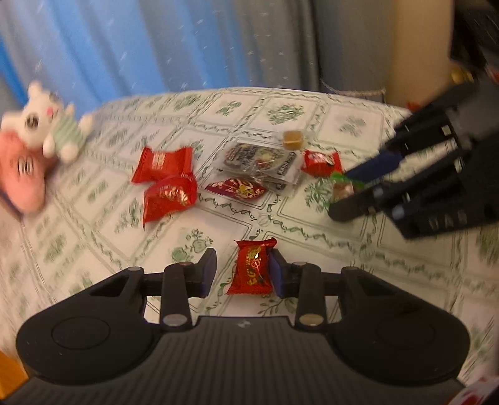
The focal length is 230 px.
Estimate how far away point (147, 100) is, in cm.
42.3
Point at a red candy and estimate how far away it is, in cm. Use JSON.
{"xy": [250, 279], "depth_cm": 14.8}
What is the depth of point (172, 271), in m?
0.09
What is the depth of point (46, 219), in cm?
26.8
